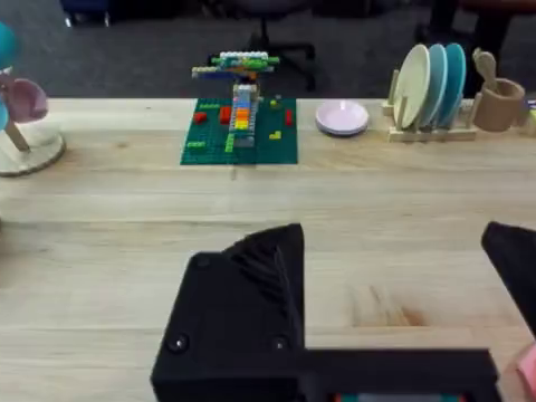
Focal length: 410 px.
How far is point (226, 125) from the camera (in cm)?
61.3
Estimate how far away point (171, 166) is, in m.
0.56
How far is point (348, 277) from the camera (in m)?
0.43
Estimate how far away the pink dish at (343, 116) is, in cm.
61.9
